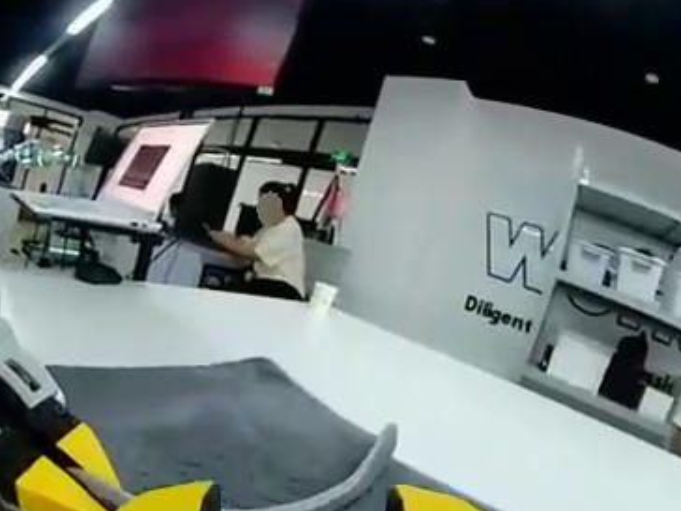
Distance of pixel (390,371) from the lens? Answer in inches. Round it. 28
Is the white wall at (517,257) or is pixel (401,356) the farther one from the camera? white wall at (517,257)
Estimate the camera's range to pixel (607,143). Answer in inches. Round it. 94
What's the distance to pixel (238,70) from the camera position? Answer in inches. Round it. 27
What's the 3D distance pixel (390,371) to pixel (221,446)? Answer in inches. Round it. 19
